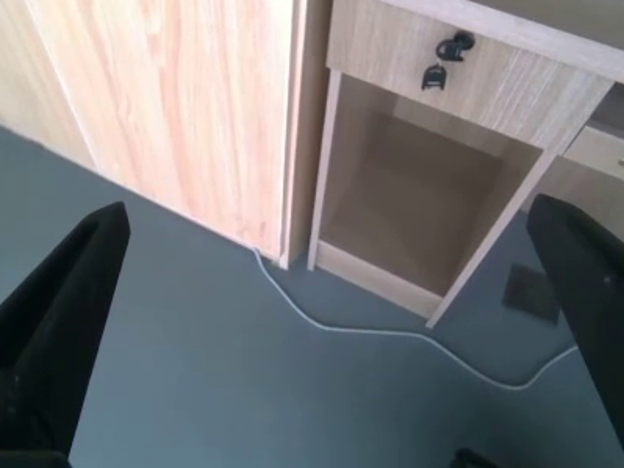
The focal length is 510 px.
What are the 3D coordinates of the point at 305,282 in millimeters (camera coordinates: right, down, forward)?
(-15, 112, 1163)

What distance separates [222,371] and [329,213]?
1.274ft

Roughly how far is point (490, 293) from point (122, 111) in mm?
856

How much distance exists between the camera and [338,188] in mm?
1025

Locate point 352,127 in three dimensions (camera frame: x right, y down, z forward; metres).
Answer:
(0.068, -0.177, 0.875)

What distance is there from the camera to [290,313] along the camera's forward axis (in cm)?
112.2

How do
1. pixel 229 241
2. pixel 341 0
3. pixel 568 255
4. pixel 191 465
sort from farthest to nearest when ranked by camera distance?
pixel 229 241
pixel 191 465
pixel 341 0
pixel 568 255

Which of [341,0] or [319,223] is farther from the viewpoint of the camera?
[319,223]

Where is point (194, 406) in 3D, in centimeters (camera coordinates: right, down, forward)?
(-23.2, 34.2, 100.5)

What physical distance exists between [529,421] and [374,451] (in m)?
0.316

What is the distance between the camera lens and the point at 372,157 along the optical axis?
1179 millimetres

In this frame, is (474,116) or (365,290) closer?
(474,116)

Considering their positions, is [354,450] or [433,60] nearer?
[433,60]

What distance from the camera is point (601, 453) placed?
3.358ft

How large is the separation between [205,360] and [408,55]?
73.2cm

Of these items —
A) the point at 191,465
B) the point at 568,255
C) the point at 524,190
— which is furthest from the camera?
the point at 191,465

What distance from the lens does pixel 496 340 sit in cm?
111.8

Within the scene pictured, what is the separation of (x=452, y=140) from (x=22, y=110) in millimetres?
968

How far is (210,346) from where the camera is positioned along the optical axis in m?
1.071

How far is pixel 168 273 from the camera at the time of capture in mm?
1152

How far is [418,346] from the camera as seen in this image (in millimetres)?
1103

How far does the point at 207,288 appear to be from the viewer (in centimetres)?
114.0

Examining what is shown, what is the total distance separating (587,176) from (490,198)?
0.329 m
